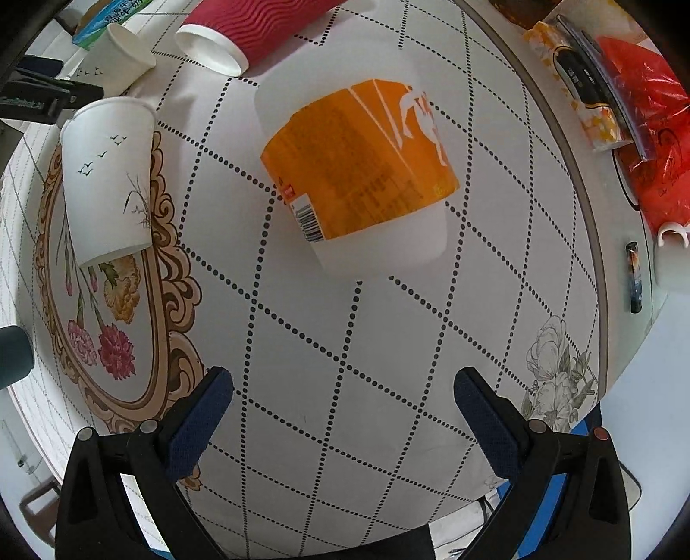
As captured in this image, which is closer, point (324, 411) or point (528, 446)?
point (528, 446)

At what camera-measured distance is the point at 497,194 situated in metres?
0.211

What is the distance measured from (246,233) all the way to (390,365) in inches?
6.53

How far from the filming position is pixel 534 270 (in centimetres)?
22.2

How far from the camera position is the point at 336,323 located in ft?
0.709

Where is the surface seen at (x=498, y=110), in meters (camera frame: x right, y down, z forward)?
(0.169, -0.199, 0.200)

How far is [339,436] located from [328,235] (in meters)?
0.192

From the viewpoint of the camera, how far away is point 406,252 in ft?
0.441

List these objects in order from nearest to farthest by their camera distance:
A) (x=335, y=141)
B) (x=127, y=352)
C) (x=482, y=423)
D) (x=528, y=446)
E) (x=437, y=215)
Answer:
(x=528, y=446) < (x=482, y=423) < (x=335, y=141) < (x=437, y=215) < (x=127, y=352)

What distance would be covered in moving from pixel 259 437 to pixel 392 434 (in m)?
0.131

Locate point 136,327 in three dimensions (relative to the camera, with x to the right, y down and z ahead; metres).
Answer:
(-0.208, 0.035, 0.207)

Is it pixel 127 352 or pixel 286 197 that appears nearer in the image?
pixel 286 197

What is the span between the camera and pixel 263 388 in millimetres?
219

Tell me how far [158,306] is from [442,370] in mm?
274

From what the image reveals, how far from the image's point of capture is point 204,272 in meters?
0.206

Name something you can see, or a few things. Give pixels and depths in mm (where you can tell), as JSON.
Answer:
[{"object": "orange label", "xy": [357, 172], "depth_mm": 112}, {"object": "red plastic bag", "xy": [653, 127]}, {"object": "yellow patterned box", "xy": [578, 90]}, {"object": "small white cup", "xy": [125, 56]}]

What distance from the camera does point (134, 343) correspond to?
0.209 metres

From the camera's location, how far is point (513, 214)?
0.702 ft
